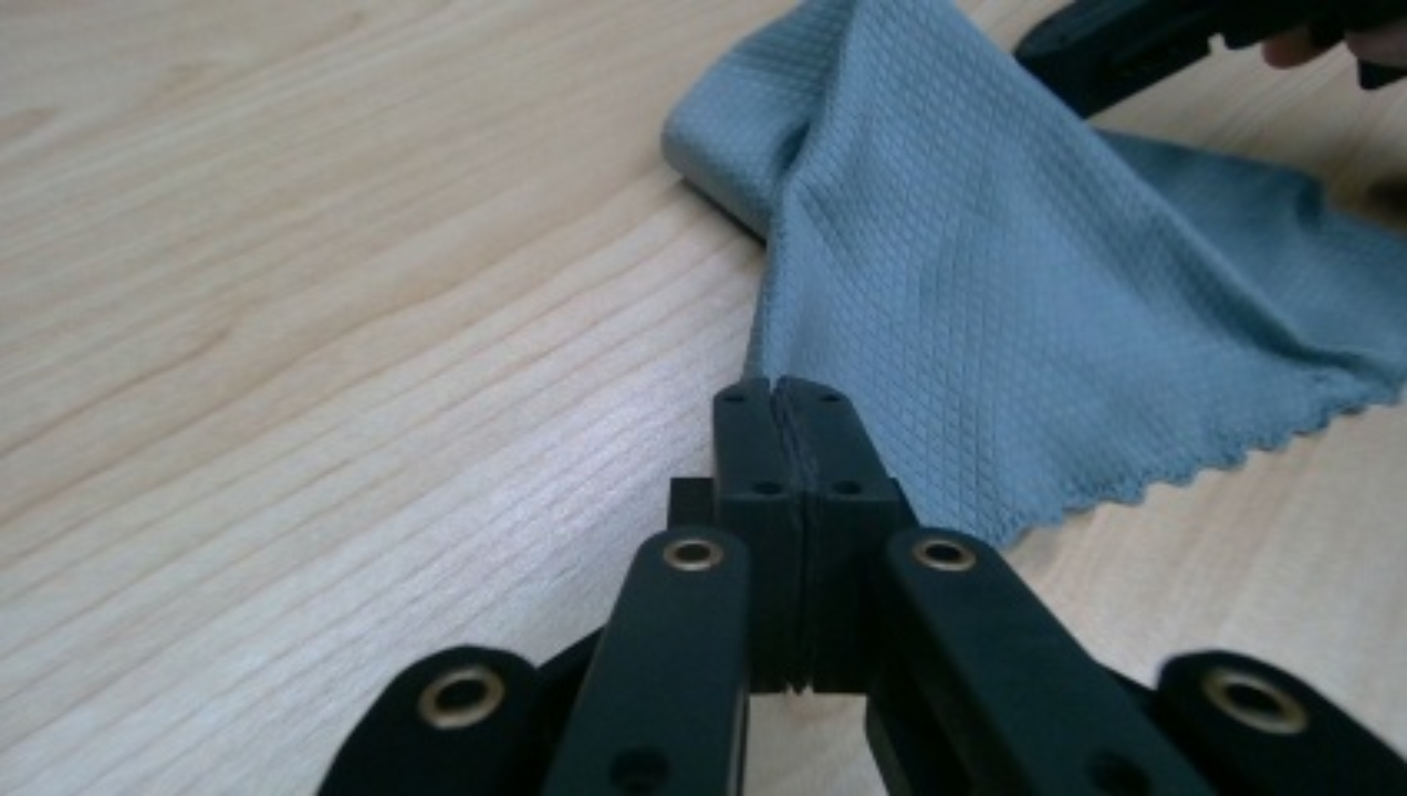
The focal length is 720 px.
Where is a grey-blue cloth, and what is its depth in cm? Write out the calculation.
Pixel: (1093, 306)
Edge pixels: (663, 130), (1290, 435)
Span in the image = sqrt((1290 - 663)^2 + (435 - 130)^2) = 697 px
Physical span ≈ 15.9 cm
Depth = focal length * physical span / span in the image = 720 * 15.9 / 697 = 16.4 cm
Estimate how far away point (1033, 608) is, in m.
0.062
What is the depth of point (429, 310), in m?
0.155
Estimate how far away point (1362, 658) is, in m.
0.128
